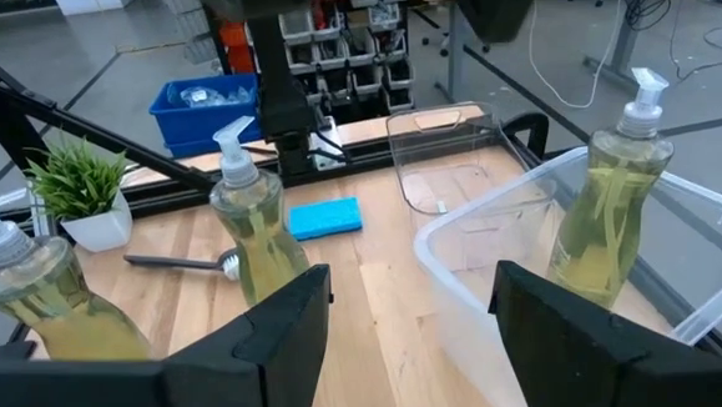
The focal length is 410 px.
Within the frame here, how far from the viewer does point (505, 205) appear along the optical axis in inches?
16.19

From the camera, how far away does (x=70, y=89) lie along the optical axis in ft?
11.40

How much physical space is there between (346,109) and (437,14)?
2.38 meters

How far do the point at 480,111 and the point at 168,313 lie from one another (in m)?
0.63

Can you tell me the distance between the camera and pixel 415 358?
41.7 cm

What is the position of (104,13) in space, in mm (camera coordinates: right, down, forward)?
(-3345, -2478, 5269)

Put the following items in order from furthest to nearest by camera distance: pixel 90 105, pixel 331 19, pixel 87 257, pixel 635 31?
pixel 90 105, pixel 635 31, pixel 331 19, pixel 87 257

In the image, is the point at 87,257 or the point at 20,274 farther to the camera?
the point at 87,257

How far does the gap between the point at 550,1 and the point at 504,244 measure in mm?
4802

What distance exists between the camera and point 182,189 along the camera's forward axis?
692 millimetres

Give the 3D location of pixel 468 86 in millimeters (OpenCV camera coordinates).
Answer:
(791, -857, 2939)

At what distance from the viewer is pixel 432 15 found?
4.12 m

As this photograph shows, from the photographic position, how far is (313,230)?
574mm

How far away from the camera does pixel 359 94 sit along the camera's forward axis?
2337 millimetres

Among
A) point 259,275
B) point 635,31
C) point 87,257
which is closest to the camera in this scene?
point 259,275

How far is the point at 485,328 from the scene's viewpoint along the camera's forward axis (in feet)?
0.93

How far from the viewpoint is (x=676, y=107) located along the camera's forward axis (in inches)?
94.29

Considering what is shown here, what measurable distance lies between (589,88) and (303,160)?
108.27 inches

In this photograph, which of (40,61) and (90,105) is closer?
(90,105)

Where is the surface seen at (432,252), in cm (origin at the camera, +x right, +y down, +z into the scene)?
(6.0, 4.2, 33.9)

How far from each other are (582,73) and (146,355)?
3.34m

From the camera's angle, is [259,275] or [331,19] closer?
[259,275]

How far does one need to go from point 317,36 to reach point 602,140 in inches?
78.46
